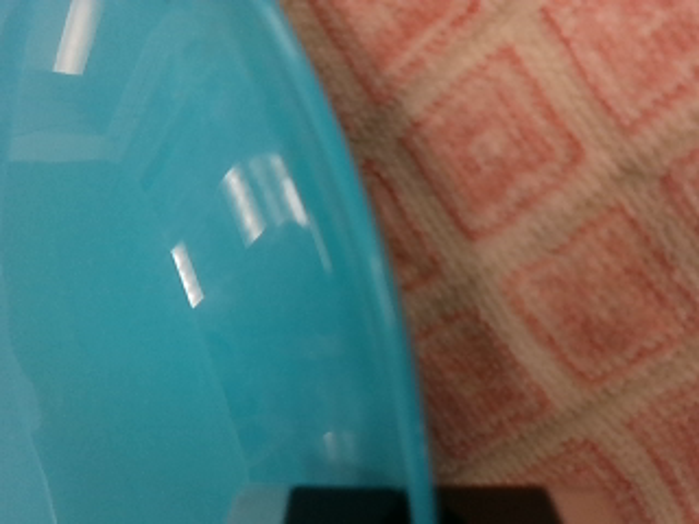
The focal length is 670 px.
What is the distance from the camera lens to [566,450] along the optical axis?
0.084 meters

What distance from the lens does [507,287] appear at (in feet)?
0.273

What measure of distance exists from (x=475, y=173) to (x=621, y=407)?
3.3cm

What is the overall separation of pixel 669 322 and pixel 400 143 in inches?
1.51

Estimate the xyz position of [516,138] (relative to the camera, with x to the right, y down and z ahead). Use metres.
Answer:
(0.018, -0.014, 0.079)

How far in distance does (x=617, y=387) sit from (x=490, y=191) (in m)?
0.028

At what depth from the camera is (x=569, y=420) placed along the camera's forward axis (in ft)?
0.274

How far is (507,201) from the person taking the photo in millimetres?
81

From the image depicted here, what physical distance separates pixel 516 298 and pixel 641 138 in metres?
0.023

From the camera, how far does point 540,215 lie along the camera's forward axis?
0.079m

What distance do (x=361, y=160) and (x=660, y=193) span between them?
0.037 meters

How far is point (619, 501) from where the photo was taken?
0.272 feet

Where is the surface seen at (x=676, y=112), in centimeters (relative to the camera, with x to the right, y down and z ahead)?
(3.3, -1.6, 7.0)

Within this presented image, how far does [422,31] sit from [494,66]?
1.0 centimetres

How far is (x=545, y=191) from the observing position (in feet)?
0.258

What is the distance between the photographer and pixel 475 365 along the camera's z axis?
87 millimetres

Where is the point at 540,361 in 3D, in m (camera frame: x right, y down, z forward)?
(0.022, 0.013, 0.083)

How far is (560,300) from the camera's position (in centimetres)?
8.1
